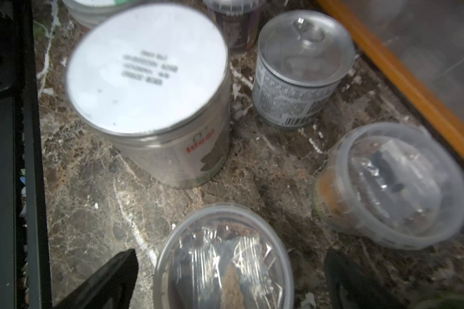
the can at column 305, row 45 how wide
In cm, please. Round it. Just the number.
7
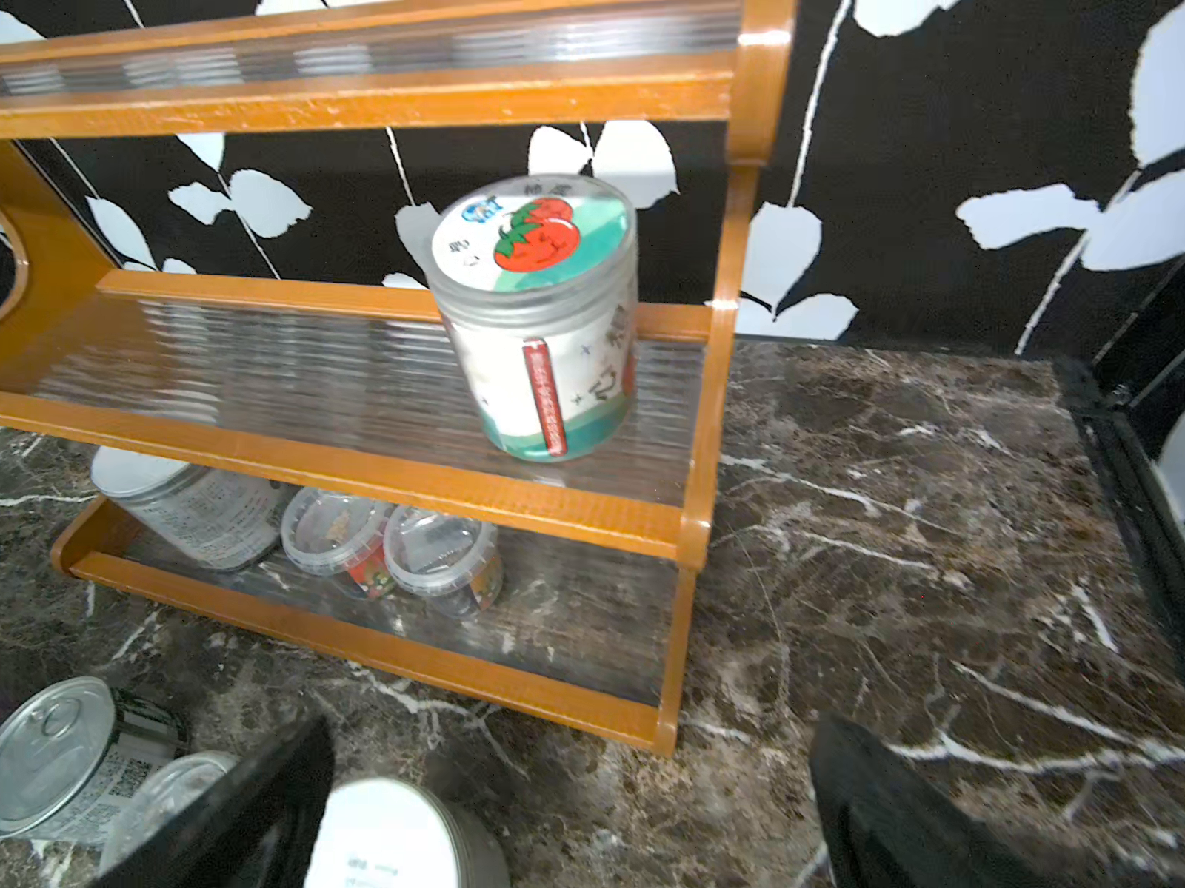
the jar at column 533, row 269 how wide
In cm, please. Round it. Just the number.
7
